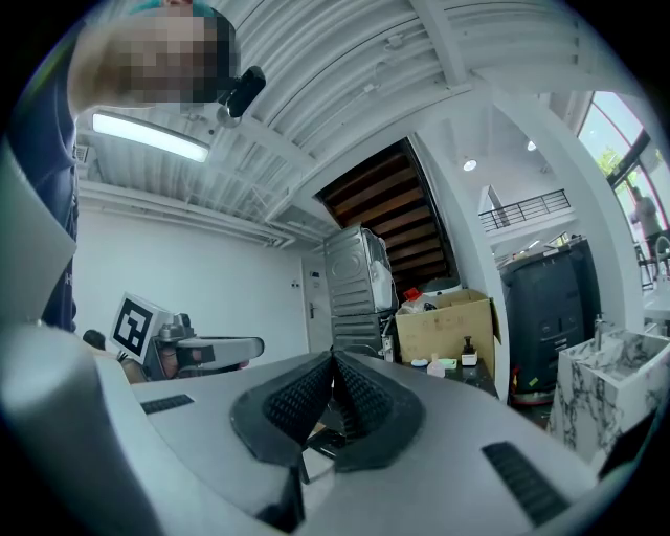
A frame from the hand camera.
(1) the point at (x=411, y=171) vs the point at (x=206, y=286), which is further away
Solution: the point at (x=206, y=286)
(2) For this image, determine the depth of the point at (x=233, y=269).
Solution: about 2.17m
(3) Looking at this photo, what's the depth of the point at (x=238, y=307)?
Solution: about 2.08m
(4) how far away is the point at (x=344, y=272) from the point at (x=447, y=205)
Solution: about 1.30m
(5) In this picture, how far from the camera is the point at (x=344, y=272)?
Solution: about 1.47m
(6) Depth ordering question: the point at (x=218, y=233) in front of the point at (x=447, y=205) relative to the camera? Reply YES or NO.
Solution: NO
